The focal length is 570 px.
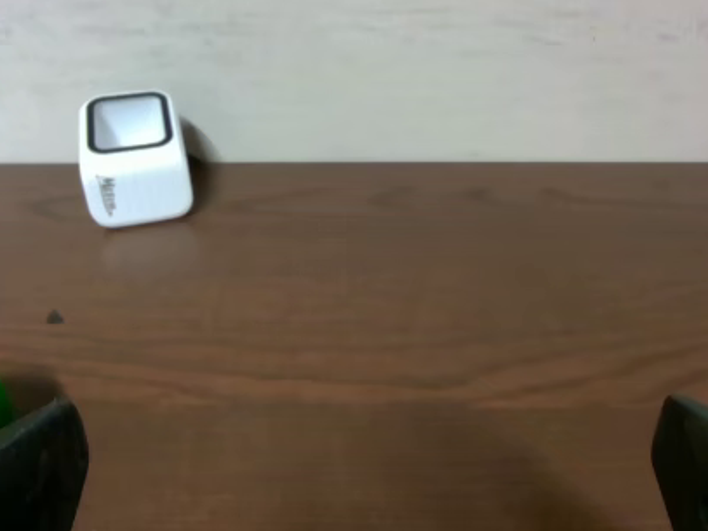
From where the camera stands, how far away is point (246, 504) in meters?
0.270

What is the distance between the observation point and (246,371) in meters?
0.344

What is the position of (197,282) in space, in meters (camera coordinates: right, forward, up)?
(-0.117, 0.423, -0.013)

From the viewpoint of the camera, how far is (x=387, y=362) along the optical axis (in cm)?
34.6

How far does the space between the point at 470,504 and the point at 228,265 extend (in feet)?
0.841

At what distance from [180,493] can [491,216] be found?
33.7 cm

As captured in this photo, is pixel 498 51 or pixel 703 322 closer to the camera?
pixel 703 322

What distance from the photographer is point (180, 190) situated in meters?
0.486

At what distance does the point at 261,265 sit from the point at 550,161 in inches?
13.32

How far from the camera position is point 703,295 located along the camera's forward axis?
0.395 m

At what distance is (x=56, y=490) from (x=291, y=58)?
0.519m

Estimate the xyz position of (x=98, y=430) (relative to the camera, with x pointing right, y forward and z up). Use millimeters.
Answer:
(-138, 308, -89)

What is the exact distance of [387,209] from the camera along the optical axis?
20.19 inches

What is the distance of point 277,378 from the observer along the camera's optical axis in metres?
0.337

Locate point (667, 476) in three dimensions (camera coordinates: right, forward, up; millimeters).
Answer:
(52, 93, -35)

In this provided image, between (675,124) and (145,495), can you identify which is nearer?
(145,495)

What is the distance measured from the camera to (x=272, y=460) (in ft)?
0.951

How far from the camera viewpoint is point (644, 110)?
55.9cm

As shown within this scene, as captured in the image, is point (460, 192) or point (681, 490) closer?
point (681, 490)

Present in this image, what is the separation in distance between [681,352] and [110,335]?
365 mm

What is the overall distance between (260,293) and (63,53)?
1.161 feet

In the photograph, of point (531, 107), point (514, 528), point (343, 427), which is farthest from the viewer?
point (531, 107)

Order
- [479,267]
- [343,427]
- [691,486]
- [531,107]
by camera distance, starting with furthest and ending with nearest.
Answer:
[531,107] > [479,267] > [343,427] > [691,486]
